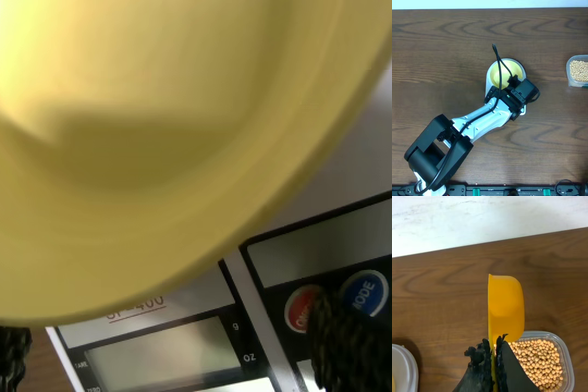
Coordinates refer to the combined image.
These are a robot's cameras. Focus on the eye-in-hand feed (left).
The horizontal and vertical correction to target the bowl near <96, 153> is 1.8 centimeters to the left and 4.0 centimeters up.
